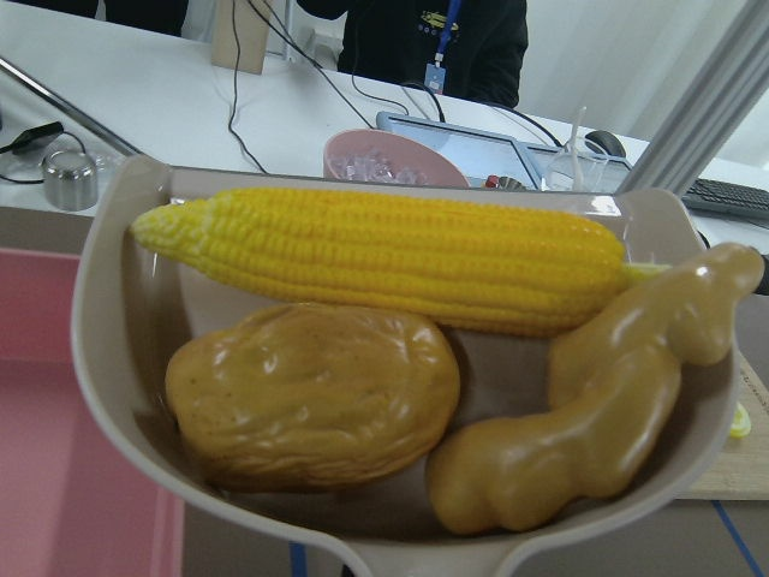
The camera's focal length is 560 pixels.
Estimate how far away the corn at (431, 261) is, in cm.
18.5
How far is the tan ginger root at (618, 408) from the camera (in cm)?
16.2
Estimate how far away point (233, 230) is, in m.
0.175
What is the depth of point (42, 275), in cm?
35.6
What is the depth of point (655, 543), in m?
0.465
